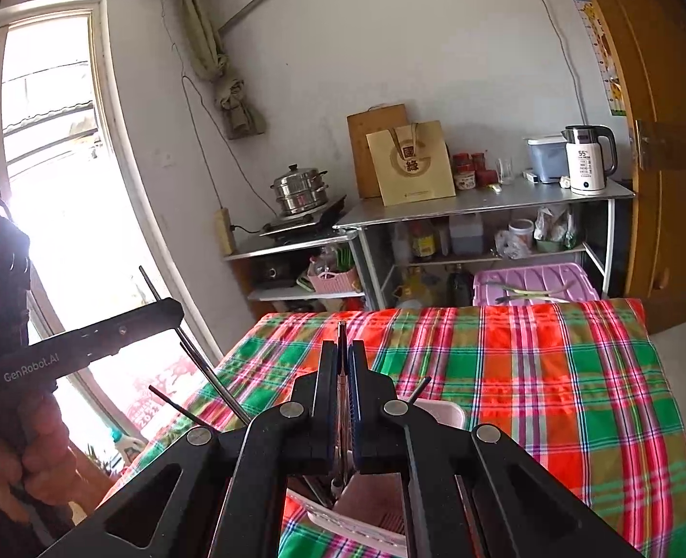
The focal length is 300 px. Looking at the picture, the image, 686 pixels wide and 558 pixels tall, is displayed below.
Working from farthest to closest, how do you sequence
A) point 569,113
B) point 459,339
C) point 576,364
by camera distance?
1. point 569,113
2. point 459,339
3. point 576,364

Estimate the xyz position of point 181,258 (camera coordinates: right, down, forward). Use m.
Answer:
(-0.752, -0.093, 1.239)

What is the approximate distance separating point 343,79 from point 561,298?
4.674 feet

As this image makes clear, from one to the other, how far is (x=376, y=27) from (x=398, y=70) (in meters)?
0.272

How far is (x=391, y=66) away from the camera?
1.159 meters

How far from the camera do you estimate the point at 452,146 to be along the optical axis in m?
1.248

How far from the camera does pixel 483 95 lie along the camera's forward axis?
42.12 inches

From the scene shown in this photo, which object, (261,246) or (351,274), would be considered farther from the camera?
(261,246)

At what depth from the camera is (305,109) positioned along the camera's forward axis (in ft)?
4.642

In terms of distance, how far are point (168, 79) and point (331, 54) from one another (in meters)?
0.852

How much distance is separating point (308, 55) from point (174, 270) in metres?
1.301

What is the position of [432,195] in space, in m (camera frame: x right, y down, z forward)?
(0.369, -0.342, 1.159)

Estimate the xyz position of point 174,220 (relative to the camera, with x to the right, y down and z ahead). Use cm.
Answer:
(-77.8, -27.1, 120.0)

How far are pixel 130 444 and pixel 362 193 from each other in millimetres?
1618

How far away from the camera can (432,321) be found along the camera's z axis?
0.492 metres

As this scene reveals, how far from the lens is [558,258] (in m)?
1.131

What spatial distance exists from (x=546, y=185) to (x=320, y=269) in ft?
3.443

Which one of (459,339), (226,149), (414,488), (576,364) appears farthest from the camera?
(226,149)

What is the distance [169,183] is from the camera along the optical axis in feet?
3.808

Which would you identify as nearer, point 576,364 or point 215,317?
point 576,364

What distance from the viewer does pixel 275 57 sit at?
4.245 ft

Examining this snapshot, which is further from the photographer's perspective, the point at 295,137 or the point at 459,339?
the point at 295,137

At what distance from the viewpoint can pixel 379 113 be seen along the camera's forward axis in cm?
127.6
